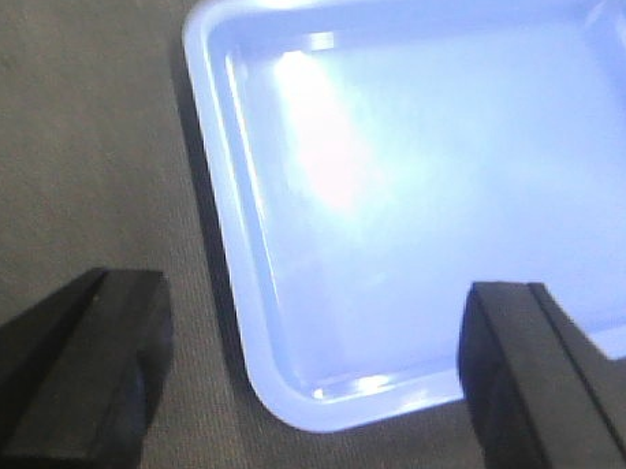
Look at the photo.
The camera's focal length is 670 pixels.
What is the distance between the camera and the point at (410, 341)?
From the lens, the point at (410, 341) is about 36 cm away.
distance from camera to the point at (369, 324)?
The camera is separated from the point at (369, 324) by 36 cm.
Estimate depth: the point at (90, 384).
The z-distance from the camera to the point at (90, 384) is 9 cm.
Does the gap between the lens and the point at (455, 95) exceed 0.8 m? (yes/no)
No.
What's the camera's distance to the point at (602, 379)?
The range from the camera to the point at (602, 379) is 9 cm.
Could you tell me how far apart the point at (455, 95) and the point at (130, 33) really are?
The estimated distance from the point at (130, 33) to the point at (455, 95) is 22 cm.
